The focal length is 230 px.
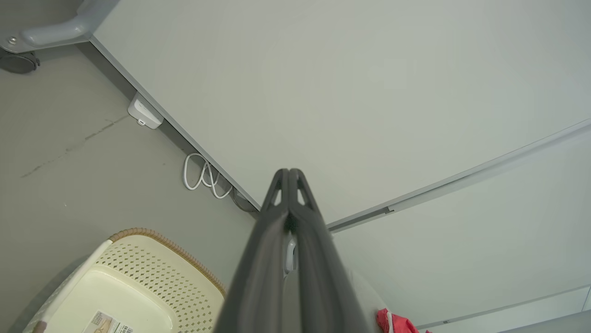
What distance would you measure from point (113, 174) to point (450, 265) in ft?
4.421

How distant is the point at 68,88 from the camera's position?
1.677 ft

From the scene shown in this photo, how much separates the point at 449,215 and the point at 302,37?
82.9cm

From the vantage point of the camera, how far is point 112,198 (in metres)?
0.497

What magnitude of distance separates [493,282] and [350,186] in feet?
3.433

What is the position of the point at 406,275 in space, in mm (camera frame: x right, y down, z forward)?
(550, 576, 1097)

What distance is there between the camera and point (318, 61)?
565 mm

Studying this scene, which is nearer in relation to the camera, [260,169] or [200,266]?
[200,266]

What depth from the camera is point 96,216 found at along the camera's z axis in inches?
17.85

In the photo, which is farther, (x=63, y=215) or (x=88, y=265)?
(x=63, y=215)

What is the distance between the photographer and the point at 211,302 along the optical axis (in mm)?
461

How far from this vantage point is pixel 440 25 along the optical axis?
0.511 metres

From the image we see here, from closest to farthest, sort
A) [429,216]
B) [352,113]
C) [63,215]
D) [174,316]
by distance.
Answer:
[63,215] → [174,316] → [352,113] → [429,216]

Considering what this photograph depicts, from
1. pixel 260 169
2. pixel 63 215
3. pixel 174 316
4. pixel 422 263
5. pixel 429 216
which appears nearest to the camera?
pixel 63 215

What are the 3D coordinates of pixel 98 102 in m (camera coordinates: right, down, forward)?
(-0.501, -0.143, 0.563)

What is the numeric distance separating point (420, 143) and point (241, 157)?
0.559 metres

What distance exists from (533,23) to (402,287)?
1.188 m

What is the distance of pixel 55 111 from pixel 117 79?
221mm

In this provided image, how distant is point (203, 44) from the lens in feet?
1.803

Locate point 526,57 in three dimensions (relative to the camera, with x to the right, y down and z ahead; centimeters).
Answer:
(58.3, -25.4, 53.7)

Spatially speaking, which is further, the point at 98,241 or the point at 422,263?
the point at 422,263

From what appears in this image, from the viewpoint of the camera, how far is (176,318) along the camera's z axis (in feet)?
1.542

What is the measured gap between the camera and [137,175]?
0.574 meters
